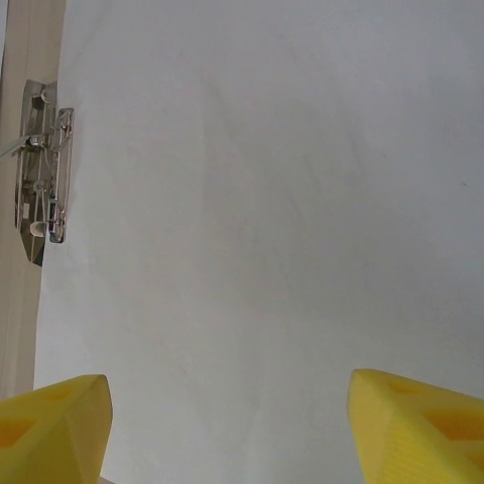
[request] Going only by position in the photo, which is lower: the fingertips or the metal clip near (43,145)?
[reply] The fingertips
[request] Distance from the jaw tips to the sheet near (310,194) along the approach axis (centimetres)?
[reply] ~7.2 cm
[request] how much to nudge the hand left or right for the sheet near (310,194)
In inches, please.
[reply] Right 1.2 in
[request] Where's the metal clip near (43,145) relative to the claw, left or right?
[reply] Left
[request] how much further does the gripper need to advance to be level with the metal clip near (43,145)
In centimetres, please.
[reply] ~15.2 cm
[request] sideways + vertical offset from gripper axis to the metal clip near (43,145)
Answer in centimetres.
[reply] Left 10.2 cm / up 2.8 cm
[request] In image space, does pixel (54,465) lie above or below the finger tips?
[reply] Below
